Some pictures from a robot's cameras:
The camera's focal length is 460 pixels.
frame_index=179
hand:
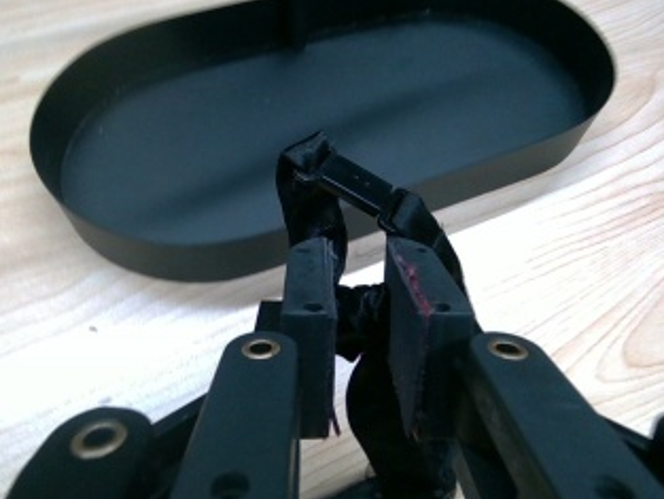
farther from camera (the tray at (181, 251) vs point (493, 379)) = the tray at (181, 251)
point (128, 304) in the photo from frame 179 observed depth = 18.6 cm
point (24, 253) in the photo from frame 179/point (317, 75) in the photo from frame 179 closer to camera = point (24, 253) in the photo from frame 179
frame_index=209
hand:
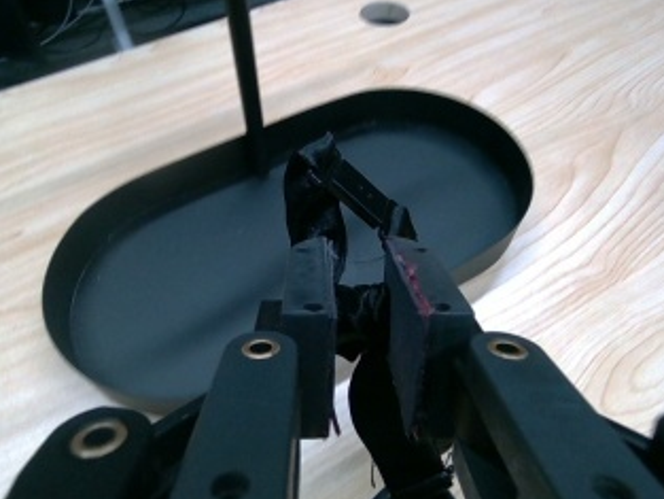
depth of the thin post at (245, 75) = 25.4 cm
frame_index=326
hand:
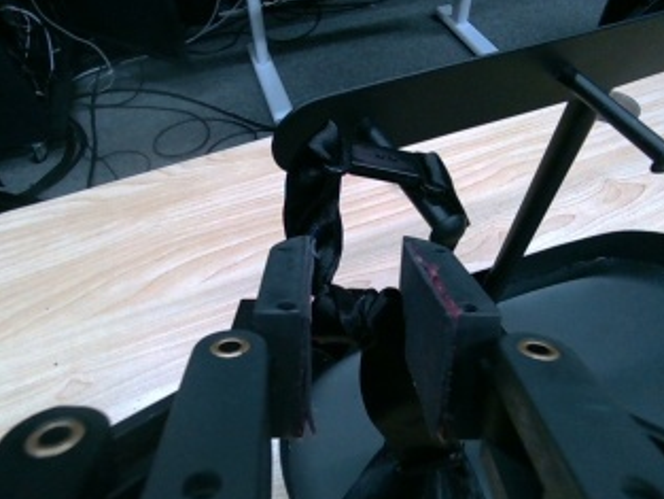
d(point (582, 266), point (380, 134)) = 26.2 cm
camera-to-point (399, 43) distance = 165.7 cm
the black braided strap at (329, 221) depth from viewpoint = 10.6 cm
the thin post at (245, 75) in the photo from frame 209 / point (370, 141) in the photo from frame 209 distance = 11.9 cm
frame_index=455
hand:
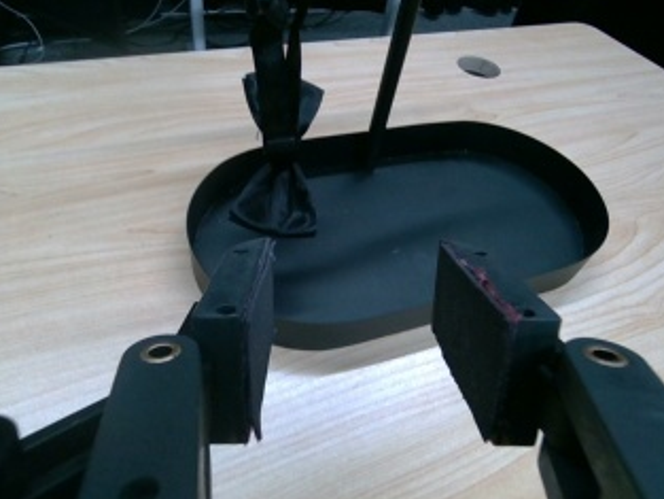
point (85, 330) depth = 24.8 cm
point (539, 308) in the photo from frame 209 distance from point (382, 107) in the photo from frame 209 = 17.8 cm
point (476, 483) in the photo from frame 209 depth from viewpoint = 6.6 cm
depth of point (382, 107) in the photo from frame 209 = 34.3 cm
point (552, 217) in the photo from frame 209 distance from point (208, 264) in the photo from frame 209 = 22.1 cm
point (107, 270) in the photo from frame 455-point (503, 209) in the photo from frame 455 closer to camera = point (107, 270) in the photo from frame 455
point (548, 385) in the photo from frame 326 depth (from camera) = 6.2 cm
